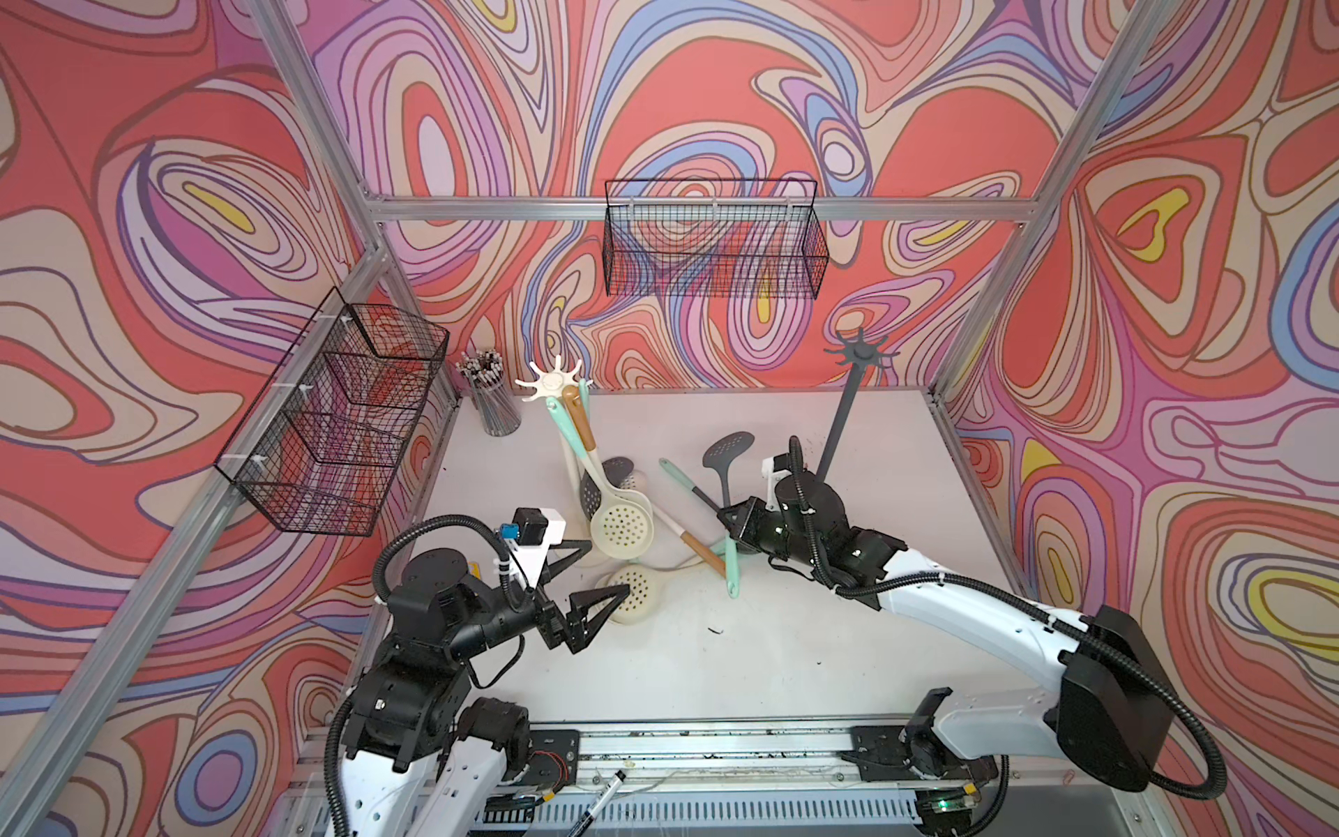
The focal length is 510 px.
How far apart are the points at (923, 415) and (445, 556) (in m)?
1.088
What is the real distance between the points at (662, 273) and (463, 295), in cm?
41.8
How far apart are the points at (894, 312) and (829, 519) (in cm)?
68.6
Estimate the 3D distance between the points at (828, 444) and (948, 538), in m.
0.334
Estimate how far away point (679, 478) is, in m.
1.059
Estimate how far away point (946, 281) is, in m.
1.050
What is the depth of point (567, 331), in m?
1.136
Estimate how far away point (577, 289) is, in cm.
105.7
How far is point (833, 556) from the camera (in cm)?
62.1
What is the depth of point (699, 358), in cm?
120.0
